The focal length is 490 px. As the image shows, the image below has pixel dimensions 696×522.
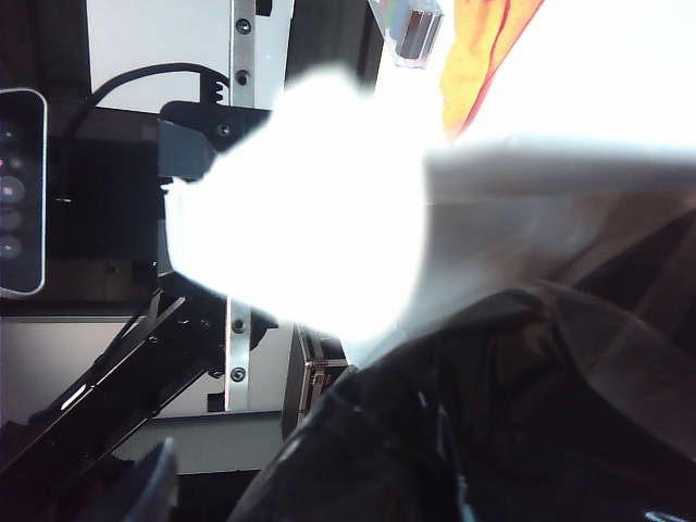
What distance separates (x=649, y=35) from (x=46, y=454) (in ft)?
1.67

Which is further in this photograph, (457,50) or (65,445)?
(457,50)

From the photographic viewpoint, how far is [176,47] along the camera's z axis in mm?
2126

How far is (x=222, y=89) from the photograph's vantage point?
214mm

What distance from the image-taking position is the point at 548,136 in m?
0.41

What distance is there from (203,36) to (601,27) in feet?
6.91

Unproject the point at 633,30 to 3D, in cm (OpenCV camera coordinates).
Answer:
(18.5, -15.2, 32.9)

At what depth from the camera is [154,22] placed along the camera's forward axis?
207.4 cm

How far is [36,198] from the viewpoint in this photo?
0.18m

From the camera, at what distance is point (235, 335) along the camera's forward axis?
212 millimetres

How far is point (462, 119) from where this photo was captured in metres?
0.54

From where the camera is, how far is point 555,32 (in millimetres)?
408

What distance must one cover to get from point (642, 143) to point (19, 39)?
8.686 ft

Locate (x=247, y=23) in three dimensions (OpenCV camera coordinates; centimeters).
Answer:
(-4.5, -9.9, 20.9)

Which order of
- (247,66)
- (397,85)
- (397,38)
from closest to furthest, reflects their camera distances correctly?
(247,66)
(397,38)
(397,85)

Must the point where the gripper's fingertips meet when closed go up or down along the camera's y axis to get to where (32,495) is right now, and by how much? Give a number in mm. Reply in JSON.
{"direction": "down", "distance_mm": 143}

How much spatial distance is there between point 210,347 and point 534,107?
334 mm

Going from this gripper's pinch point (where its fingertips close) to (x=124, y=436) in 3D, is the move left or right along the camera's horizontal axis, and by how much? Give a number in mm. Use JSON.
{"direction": "left", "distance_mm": 162}

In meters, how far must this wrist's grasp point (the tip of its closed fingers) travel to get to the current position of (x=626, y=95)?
0.34

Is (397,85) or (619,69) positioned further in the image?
(397,85)

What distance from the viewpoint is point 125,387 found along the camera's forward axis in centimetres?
34.7

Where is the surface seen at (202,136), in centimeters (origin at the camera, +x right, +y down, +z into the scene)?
(-5.5, -4.5, 18.1)

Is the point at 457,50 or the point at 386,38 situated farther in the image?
the point at 386,38

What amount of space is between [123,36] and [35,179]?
2263mm

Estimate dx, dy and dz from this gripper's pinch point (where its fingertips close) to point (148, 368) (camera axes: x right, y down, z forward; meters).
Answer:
(-0.132, 0.037, 0.245)

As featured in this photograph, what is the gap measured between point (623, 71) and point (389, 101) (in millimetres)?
493

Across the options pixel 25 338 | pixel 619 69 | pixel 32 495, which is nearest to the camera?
pixel 619 69
